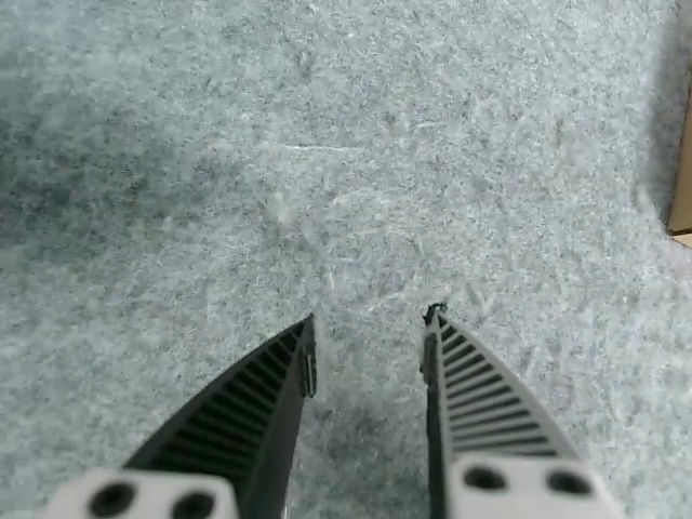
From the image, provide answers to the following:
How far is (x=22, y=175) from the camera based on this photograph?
169 mm

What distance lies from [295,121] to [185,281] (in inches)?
3.19

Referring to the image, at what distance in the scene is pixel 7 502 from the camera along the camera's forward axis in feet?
0.508

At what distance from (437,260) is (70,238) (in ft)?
0.483

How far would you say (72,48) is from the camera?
0.181 meters

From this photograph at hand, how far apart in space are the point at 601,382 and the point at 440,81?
0.170 meters

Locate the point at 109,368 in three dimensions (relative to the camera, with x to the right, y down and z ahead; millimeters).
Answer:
(-82, 38, 170)

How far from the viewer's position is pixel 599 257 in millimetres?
258

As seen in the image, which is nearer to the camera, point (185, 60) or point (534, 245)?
point (185, 60)

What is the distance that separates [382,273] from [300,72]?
94 millimetres

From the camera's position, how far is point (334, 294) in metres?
0.202

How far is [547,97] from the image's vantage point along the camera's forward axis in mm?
262

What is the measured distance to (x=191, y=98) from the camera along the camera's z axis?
0.635ft

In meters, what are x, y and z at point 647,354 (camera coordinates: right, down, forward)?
(0.159, 0.050, 0.260)

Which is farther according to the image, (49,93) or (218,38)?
(218,38)

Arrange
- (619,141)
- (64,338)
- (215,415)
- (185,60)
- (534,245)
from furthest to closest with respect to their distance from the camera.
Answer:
(619,141), (534,245), (185,60), (64,338), (215,415)

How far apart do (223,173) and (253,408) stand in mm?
118

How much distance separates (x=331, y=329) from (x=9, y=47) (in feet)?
0.516

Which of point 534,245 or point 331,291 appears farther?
point 534,245

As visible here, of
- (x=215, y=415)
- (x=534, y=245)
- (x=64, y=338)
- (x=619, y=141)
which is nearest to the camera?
(x=215, y=415)

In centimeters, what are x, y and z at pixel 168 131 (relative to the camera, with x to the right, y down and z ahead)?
(-6.9, -4.9, 18.9)

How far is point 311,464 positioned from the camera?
0.622 ft

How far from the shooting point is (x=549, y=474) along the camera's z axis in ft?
0.243
